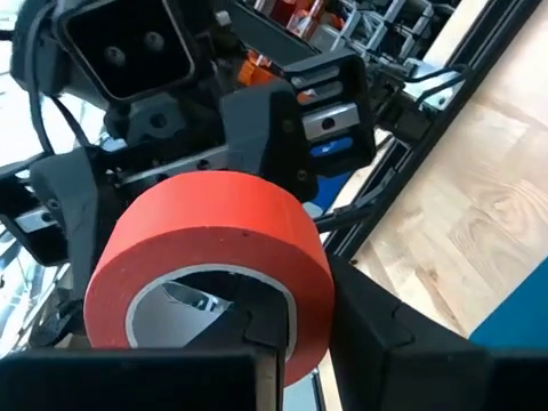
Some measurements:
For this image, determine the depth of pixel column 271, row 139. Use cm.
roughly 14.3cm
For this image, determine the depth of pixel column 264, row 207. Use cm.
roughly 8.3cm
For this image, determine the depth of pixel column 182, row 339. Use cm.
roughly 9.8cm
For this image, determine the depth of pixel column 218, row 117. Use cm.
roughly 17.3cm
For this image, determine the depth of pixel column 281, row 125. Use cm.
roughly 15.1cm
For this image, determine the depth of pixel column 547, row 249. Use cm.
roughly 31.5cm
